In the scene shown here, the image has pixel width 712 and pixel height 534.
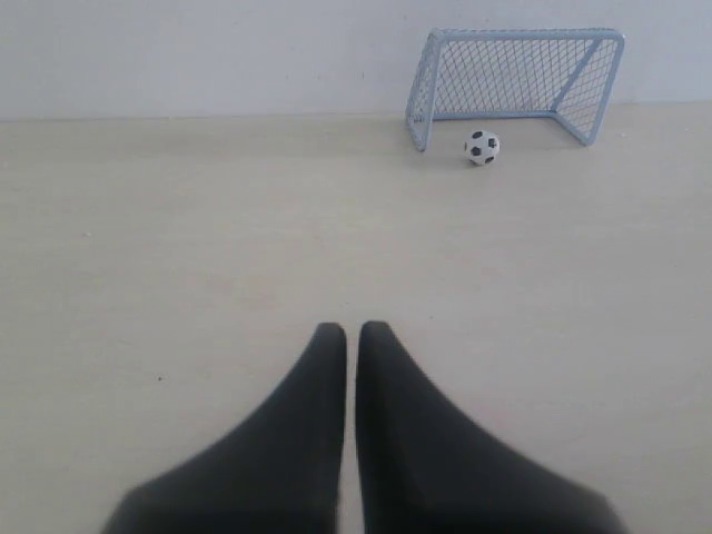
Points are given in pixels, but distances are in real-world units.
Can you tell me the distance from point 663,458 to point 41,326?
397mm

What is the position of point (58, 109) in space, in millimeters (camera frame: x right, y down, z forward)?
(-346, -156, 648)

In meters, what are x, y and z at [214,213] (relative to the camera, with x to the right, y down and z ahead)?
(-0.127, -0.027, 0.499)

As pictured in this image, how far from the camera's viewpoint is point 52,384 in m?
0.34

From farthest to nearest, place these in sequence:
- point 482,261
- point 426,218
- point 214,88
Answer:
1. point 214,88
2. point 426,218
3. point 482,261

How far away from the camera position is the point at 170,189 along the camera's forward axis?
53.3 cm

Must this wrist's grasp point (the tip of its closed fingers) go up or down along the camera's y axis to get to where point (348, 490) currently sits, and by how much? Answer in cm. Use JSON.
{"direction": "down", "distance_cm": 9.9}

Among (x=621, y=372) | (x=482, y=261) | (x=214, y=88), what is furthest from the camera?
(x=214, y=88)

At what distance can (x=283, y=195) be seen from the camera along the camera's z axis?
52.4cm

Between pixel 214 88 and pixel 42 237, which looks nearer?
pixel 42 237

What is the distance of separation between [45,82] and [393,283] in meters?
0.48

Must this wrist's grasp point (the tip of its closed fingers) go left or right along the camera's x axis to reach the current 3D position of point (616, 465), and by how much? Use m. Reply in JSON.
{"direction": "right", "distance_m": 0.138}

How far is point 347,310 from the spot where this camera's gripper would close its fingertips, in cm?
27.6

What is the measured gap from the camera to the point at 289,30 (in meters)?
0.63

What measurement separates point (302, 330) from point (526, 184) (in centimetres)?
29.7

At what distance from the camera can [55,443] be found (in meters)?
0.31

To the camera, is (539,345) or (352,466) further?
(539,345)

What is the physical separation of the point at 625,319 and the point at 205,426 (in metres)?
0.29

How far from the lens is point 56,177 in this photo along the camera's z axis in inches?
21.52

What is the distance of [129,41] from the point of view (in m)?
0.62

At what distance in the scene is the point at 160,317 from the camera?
1.281 feet

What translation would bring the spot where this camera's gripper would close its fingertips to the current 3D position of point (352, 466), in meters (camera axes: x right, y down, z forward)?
(-0.003, 0.092, 0.183)

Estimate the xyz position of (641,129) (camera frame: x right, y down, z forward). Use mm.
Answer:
(353, -138, 679)

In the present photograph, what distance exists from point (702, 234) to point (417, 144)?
0.29 m

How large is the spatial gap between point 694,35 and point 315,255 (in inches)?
23.58

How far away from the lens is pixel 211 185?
0.54m

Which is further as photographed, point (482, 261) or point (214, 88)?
point (214, 88)
